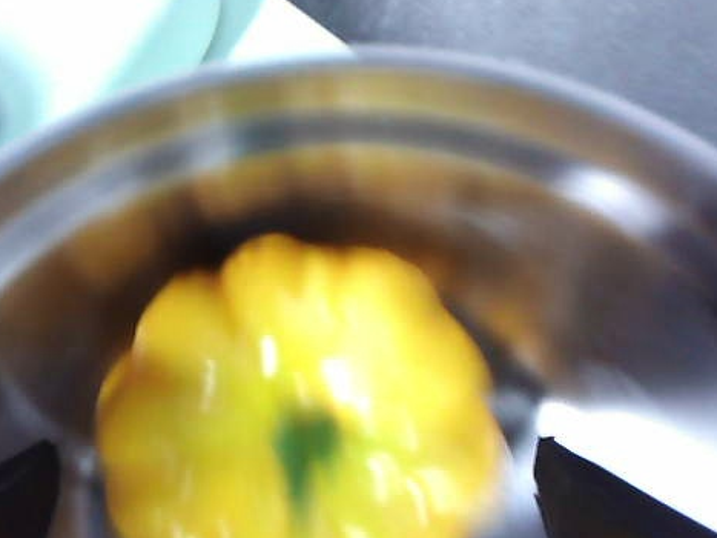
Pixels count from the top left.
Need the vertical delta between the gripper's pointing axis and the pumpkin @ [300, 529] in tool coordinates. (in centimeters) Answer in JSON. Use signs: + is up.

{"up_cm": -0.5}

